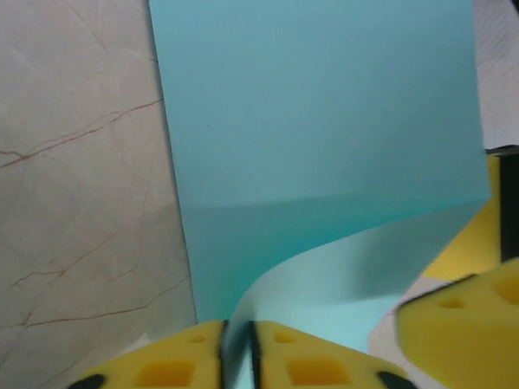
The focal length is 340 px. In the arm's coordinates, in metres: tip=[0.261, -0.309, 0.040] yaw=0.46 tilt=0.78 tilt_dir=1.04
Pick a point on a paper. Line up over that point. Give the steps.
Paper: pixel (323, 117)
Spot straight below the gripper: (239, 337)
Error right in the image ~ 0.051 m
Error up in the image ~ 0.067 m
Image right, in the arm's axes = (cos(yaw), sin(yaw)) = (cos(0.46), sin(0.46)) = (0.896, 0.444)
Image up, in the arm's axes = (-sin(yaw), cos(yaw)) = (-0.444, 0.896)
Move = error right * image right + error up * image up = 0.051 * (0.896, 0.444) + 0.067 * (-0.444, 0.896) = (0.016, 0.083) m
Goal = tip + move = (0.261, -0.309) + (0.016, 0.083) = (0.277, -0.226) m
Distance to move = sqrt(0.016**2 + 0.083**2) = 0.085 m
Lined up to begin with (within 0.02 m)? 0.085 >= 0.02, so no
